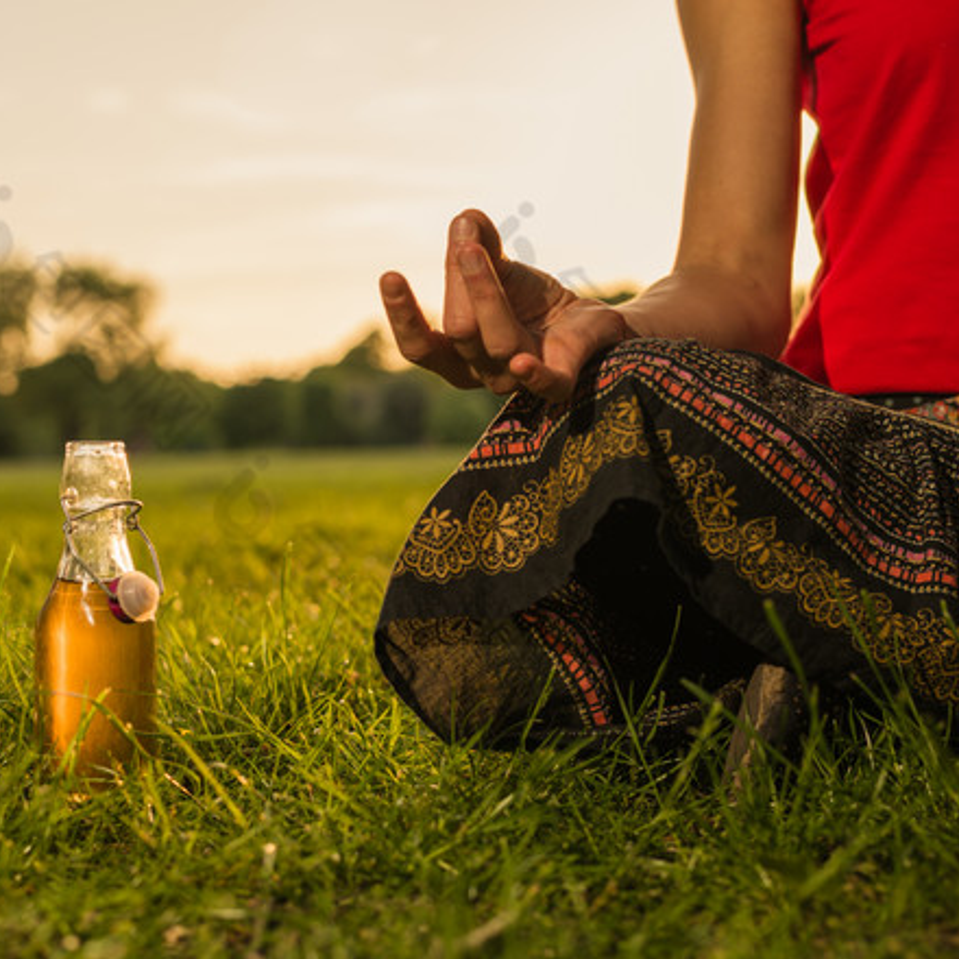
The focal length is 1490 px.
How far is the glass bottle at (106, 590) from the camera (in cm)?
77.4
